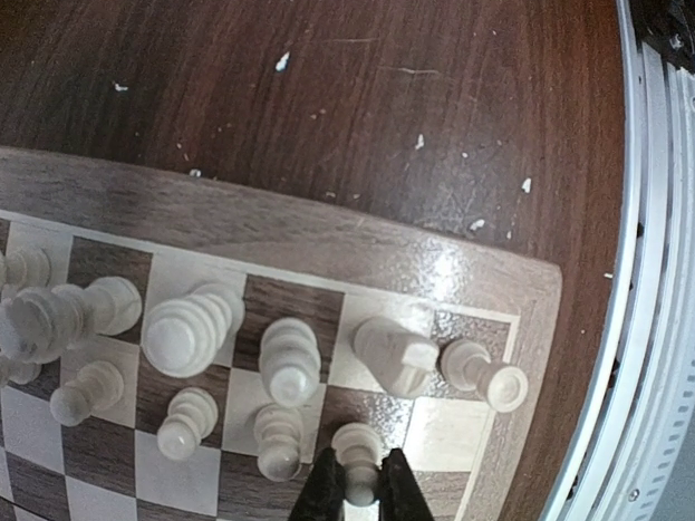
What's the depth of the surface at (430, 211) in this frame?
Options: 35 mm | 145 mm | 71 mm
145 mm

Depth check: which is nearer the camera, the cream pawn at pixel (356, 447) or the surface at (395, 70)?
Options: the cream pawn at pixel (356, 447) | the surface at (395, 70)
the cream pawn at pixel (356, 447)

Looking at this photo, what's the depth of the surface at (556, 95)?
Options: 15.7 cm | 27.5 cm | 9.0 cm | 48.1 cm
15.7 cm

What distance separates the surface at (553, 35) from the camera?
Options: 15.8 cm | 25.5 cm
15.8 cm

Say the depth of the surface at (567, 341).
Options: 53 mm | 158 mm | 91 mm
158 mm

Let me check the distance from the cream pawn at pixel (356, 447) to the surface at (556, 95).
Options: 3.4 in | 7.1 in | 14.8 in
7.1 in

